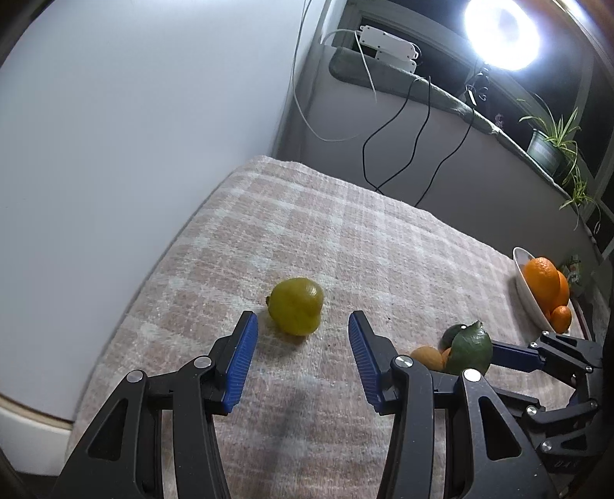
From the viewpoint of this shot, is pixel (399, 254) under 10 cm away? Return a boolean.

False

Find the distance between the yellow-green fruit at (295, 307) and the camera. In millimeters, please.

128 mm

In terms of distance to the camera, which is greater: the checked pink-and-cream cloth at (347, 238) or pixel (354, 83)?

Pixel (354, 83)

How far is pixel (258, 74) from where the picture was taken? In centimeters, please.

22.5 cm

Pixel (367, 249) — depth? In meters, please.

0.213 m

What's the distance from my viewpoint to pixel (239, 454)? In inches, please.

3.2 in

